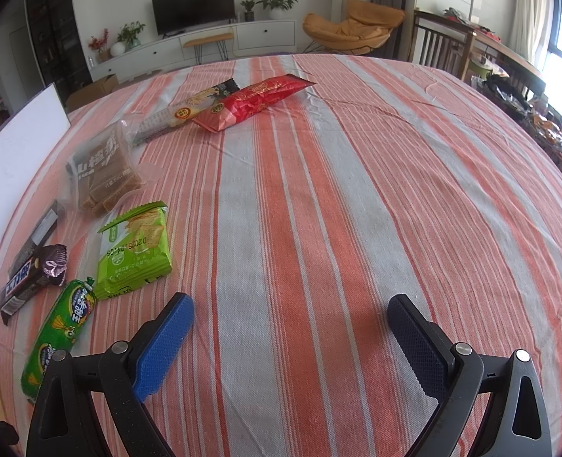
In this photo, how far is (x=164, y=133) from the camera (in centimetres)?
21.8

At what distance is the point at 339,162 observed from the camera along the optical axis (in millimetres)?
176

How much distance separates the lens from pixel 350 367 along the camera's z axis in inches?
3.71

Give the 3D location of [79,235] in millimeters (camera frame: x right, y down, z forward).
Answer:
(-161, 5, 146)

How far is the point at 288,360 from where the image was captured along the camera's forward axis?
0.098m

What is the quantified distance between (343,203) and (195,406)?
14.2cm

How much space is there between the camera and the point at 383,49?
1728 mm

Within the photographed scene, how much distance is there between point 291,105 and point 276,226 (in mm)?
160

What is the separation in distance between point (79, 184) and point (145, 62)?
276.8 cm

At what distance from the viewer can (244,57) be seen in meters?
2.073

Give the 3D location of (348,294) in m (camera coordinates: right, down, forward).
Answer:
(0.034, 0.033, 0.116)

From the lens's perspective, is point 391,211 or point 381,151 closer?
point 391,211

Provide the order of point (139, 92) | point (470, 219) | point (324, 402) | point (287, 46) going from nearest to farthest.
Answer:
point (324, 402) < point (470, 219) < point (139, 92) < point (287, 46)

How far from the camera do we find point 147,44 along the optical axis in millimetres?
1745

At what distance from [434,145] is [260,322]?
0.718 feet

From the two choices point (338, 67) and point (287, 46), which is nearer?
point (338, 67)

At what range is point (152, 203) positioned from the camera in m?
0.141

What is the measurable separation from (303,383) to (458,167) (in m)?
0.212

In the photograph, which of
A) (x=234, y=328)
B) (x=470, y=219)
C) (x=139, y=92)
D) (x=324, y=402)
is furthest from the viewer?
(x=139, y=92)

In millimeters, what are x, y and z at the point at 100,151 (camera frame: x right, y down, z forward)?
(-163, -68, 167)

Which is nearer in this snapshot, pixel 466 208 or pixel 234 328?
pixel 234 328

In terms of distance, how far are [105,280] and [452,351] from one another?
6.57 inches

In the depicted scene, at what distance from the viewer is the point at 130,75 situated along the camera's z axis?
192.4 cm
